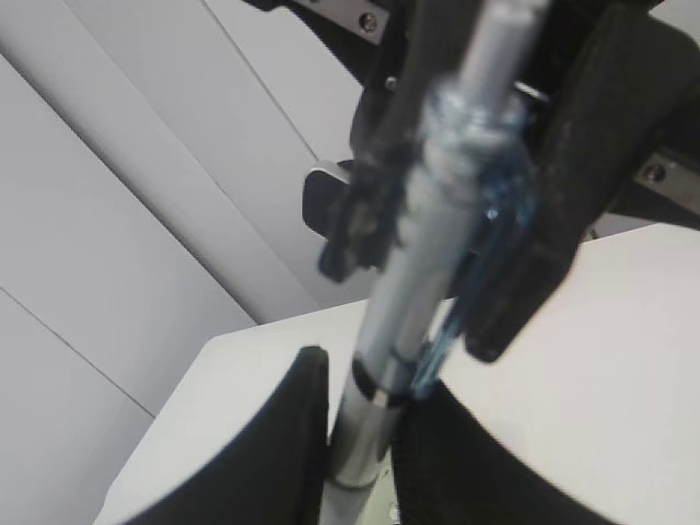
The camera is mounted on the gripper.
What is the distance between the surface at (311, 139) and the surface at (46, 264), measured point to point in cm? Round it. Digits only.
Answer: 64
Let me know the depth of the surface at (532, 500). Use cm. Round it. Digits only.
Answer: 7
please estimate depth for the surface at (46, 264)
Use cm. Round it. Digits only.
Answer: 117
